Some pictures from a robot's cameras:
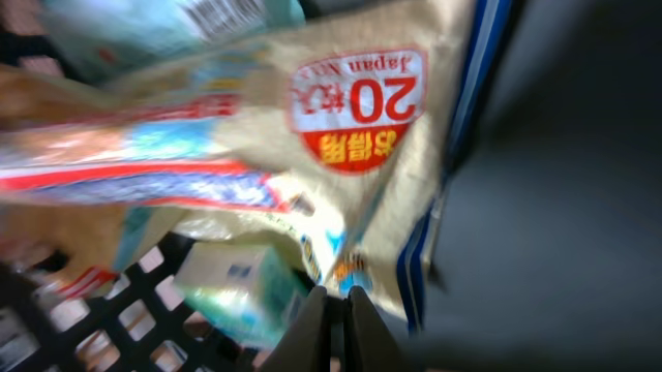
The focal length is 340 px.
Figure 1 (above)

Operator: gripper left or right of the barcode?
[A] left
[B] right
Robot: [B] right
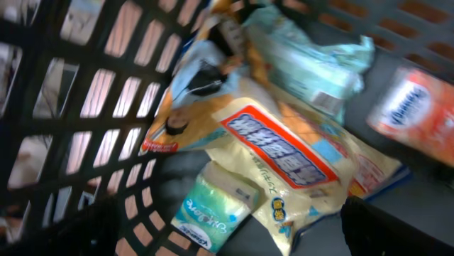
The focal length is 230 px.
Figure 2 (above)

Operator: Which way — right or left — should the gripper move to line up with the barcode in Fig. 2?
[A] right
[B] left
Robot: [A] right
